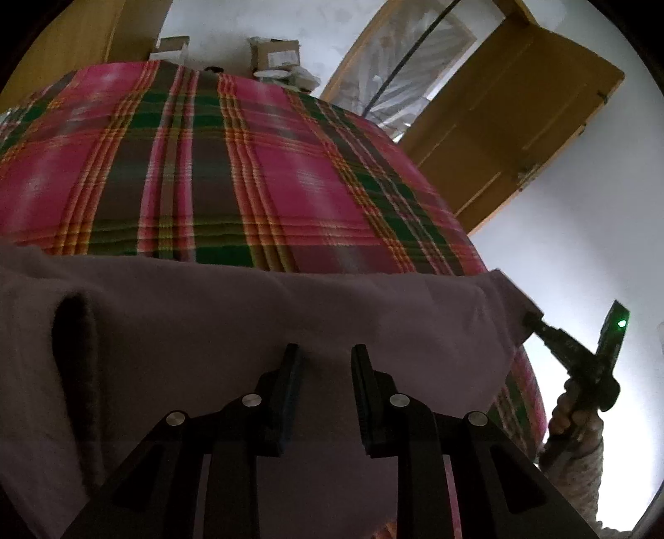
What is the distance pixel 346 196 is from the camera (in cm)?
25.8

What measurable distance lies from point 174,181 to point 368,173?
9.81 inches

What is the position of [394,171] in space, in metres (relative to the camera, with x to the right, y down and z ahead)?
(0.103, -0.185, 0.380)

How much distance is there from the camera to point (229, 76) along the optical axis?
0.986ft

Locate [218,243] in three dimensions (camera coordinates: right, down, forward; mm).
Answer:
(-73, -27, 154)

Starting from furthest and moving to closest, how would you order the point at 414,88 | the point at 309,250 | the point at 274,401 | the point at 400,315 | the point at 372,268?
the point at 414,88, the point at 372,268, the point at 309,250, the point at 400,315, the point at 274,401

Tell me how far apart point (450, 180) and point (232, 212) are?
151.8 centimetres

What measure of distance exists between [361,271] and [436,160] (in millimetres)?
1603

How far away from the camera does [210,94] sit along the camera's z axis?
0.258m

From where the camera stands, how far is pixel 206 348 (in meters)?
0.106

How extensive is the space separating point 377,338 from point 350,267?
0.229 feet

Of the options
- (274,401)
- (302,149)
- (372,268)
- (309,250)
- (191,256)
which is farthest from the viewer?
(302,149)

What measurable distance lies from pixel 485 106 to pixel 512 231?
78.4 centimetres

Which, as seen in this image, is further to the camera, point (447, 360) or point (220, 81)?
point (220, 81)

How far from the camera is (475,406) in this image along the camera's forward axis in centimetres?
17.0

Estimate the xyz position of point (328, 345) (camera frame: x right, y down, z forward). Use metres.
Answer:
(-0.001, 0.032, 0.134)

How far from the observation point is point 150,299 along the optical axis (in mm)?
98

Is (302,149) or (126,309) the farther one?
(302,149)

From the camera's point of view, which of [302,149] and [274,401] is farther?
[302,149]

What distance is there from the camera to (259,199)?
0.635ft

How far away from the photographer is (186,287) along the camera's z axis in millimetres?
110

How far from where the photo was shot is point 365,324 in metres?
0.150

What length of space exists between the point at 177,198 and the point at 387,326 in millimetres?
172
